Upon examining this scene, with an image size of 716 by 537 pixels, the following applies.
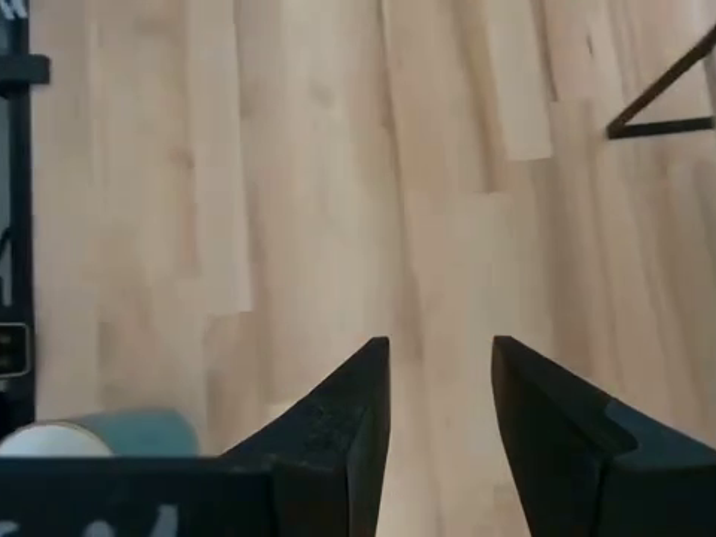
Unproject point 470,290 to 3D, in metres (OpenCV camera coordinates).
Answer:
(0.096, 0.018, 0.405)

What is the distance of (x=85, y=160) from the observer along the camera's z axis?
464 mm

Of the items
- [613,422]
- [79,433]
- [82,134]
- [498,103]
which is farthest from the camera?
[82,134]

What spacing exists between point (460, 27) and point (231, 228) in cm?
27.6

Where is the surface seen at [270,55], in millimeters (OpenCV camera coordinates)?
(-79, -196, 455)

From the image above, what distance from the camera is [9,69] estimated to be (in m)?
0.474

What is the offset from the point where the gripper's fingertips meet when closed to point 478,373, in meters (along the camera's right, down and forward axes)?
(0.080, 0.068, 0.288)

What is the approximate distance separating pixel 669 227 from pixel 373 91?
0.934ft

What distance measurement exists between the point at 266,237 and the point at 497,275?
0.203m

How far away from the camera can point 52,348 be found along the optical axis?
1.456 feet

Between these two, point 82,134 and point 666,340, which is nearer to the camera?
point 666,340

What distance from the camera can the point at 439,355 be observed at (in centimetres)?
40.1

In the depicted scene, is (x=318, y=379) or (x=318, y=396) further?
(x=318, y=379)

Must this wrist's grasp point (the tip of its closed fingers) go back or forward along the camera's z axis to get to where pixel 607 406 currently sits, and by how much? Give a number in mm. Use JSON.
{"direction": "back", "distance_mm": 40}

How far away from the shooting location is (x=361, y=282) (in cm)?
41.7

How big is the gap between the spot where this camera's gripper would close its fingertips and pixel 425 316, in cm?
30.2

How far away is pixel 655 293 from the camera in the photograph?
385mm

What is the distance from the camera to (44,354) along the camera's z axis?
1.456 feet

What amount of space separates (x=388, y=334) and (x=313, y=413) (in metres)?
0.342

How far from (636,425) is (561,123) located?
1.340 feet

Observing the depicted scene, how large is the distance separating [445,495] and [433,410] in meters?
0.068

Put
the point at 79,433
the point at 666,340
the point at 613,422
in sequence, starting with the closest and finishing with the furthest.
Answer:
the point at 613,422
the point at 79,433
the point at 666,340

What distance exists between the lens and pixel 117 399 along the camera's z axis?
43.0 centimetres

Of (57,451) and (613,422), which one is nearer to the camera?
(613,422)

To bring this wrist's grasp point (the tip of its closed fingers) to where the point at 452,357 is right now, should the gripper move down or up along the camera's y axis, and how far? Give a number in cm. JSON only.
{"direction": "down", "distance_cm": 5.5}

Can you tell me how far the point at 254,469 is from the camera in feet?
0.116

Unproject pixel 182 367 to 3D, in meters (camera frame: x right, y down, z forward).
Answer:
(-0.148, 0.085, 0.427)
